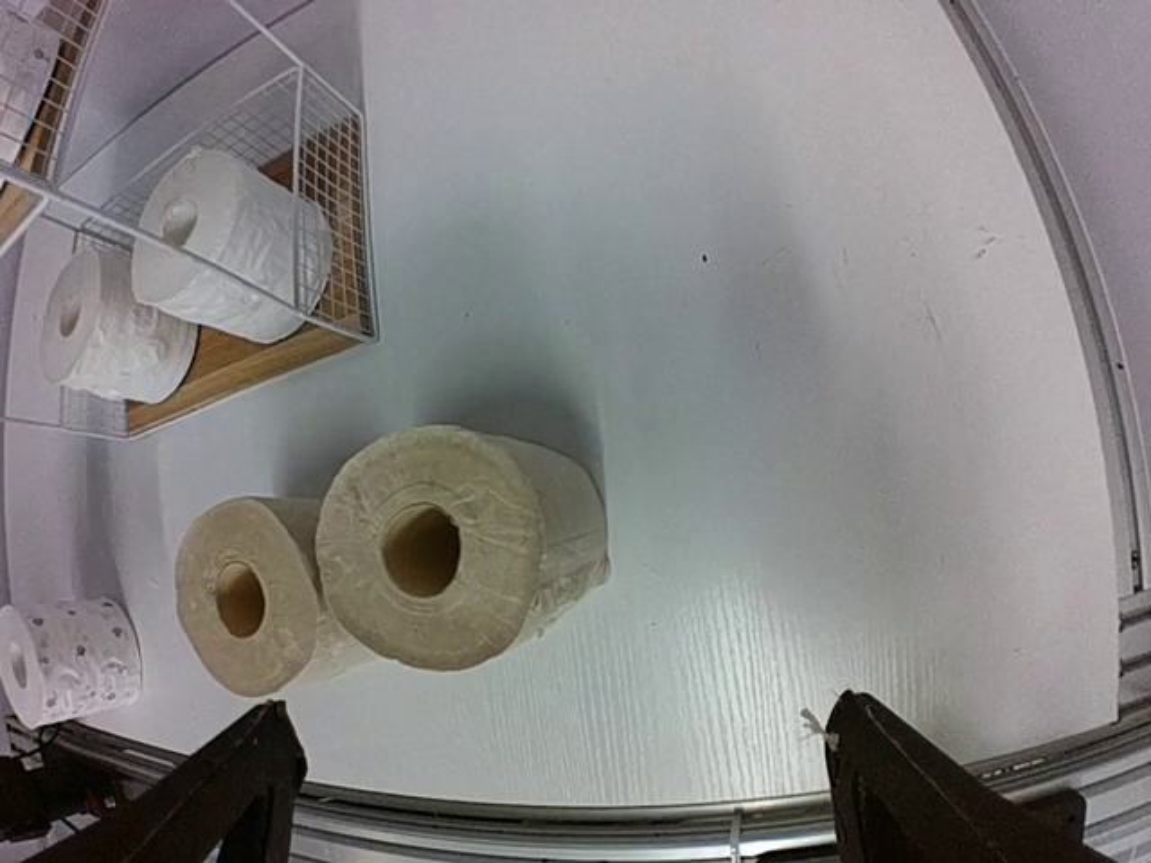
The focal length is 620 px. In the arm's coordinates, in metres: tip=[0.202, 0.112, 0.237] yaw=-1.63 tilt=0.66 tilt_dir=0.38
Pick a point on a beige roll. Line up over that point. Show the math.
Beige roll: at (258, 621)
Going straight down, the gripper lands at: (701, 580)
Offset right in the picture ~ -0.222 m
Offset up in the picture ~ -0.021 m
Picture right, in the arm's axes = (cos(yaw), sin(yaw)) = (cos(-1.63), sin(-1.63)) = (-0.059, -0.998)
Picture up, in the arm's axes = (-sin(yaw), cos(yaw)) = (0.998, -0.059)
Move = offset right * picture right + offset up * picture up = -0.222 * (-0.059, -0.998) + (-0.021) * (0.998, -0.059) = (-0.008, 0.223) m
Goal = tip + move = (0.202, 0.112) + (-0.008, 0.223) = (0.194, 0.335) m
Length of the move = sqrt((-0.008)**2 + 0.223**2) = 0.223 m
Already lined up (within 0.02 m)? 0.223 >= 0.02, so no
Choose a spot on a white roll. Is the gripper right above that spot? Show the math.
White roll: at (110, 346)
Going straight down, the gripper lands at: (701, 580)
Offset right in the picture ~ -0.395 m
Offset up in the picture ~ 0.156 m
Picture right, in the arm's axes = (cos(yaw), sin(yaw)) = (cos(-1.63), sin(-1.63)) = (-0.059, -0.998)
Picture up, in the arm's axes = (-sin(yaw), cos(yaw)) = (0.998, -0.059)
Move = offset right * picture right + offset up * picture up = -0.395 * (-0.059, -0.998) + 0.156 * (0.998, -0.059) = (0.179, 0.385) m
Goal = tip + move = (0.202, 0.112) + (0.179, 0.385) = (0.381, 0.497) m
Length of the move = sqrt(0.179**2 + 0.385**2) = 0.425 m
Lined up (within 0.02 m)? 0.425 >= 0.02, so no
